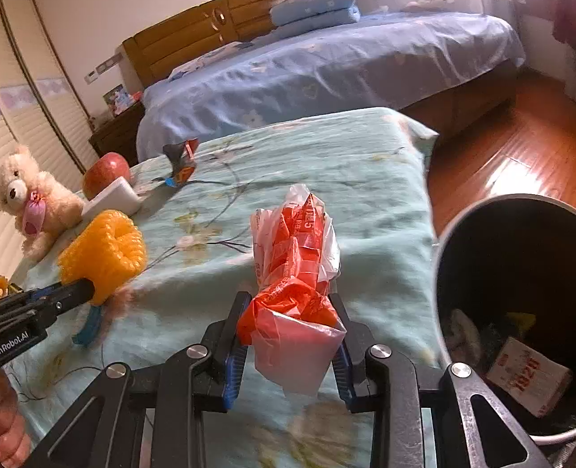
The distance from the camera to the spot at (151,237) is two hundred seventy-two millimetres.
Of the spot at (181,257) and the spot at (347,11), the one sitting further away is the spot at (347,11).
The depth at the spot at (226,17) is one thousand eight hundred sixteen millimetres.
From the viewpoint of this photo, the spot at (97,81) is one thousand six hundred fifty-three millimetres away.
The spot at (229,298) has a depth from the camera of one hundred seventy-seven millimetres.
The spot at (196,270) appears at a camera distance of two hundred millimetres.
